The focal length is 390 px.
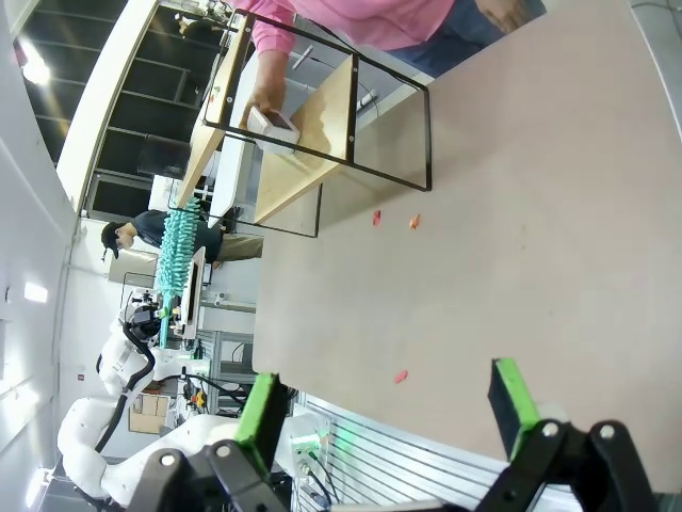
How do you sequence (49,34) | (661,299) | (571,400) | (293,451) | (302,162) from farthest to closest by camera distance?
(49,34) > (293,451) > (302,162) > (571,400) > (661,299)

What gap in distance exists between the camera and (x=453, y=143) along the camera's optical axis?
1.897 ft

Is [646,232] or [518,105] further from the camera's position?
[518,105]

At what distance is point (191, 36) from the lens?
3882 mm

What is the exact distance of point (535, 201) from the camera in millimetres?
424

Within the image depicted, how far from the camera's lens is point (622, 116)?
312 mm

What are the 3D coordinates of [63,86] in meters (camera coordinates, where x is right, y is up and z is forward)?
(-3.086, 2.048, 3.315)

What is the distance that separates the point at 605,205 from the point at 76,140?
4585 millimetres

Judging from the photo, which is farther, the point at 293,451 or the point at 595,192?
the point at 293,451

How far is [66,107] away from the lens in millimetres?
3387

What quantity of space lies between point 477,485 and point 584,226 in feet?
1.42

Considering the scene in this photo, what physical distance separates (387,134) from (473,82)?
0.830 ft

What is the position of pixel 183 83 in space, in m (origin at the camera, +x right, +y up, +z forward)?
(-1.744, 2.128, 3.956)

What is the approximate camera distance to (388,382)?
639mm

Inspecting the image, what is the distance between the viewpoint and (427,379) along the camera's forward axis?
551mm

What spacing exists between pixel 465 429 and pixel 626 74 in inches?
19.11

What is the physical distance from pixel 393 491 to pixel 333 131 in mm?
703

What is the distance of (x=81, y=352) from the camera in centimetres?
386.6

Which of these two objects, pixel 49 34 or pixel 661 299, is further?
pixel 49 34

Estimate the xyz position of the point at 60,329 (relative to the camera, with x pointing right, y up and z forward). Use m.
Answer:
(-3.246, -0.749, 3.767)

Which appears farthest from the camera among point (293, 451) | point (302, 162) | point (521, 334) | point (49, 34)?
point (49, 34)

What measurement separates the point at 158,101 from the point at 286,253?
371.8 cm

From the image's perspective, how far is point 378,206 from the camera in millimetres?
762
